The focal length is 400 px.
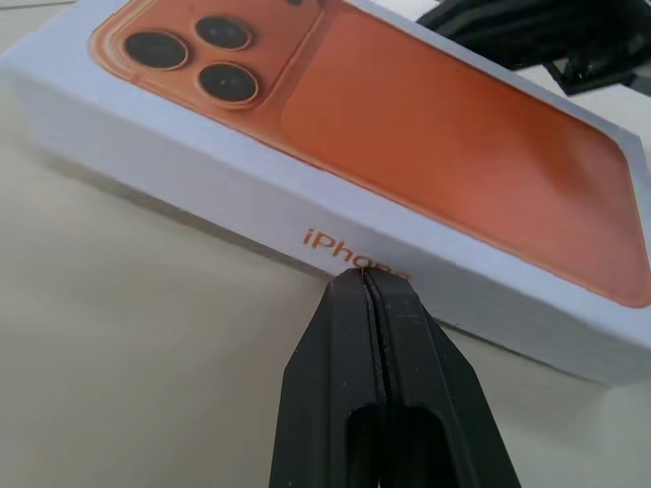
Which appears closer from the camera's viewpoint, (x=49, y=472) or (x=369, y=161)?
(x=49, y=472)

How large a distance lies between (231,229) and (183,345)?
0.031 metres

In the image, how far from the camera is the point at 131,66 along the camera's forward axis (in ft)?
0.295

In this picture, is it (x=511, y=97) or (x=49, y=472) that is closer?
(x=49, y=472)

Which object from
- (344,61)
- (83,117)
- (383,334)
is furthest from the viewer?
(344,61)

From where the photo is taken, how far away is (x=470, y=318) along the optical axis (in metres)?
0.101

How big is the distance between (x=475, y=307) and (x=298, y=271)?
47 mm

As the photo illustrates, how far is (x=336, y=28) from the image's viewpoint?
0.120 meters

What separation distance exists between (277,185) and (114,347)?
0.051 metres

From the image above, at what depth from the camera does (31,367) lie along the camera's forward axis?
0.265 ft

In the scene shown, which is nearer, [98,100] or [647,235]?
[98,100]

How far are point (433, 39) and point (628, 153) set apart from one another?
0.253ft

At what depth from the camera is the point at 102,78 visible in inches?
3.39

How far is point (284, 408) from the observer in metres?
0.060

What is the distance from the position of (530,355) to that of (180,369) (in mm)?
91

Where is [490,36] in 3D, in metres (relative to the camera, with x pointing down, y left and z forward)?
(-0.078, -0.061, 0.146)

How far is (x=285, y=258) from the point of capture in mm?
112

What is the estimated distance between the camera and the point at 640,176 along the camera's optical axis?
130mm

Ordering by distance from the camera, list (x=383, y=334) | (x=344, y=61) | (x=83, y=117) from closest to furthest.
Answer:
(x=383, y=334)
(x=83, y=117)
(x=344, y=61)

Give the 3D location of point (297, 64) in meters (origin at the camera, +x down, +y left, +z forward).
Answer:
(-0.048, 0.007, 0.106)

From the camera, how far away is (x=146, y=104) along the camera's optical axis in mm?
86

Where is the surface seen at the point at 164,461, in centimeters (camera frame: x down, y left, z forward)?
(4.2, 3.1, 7.6)

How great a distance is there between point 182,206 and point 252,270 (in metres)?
0.025
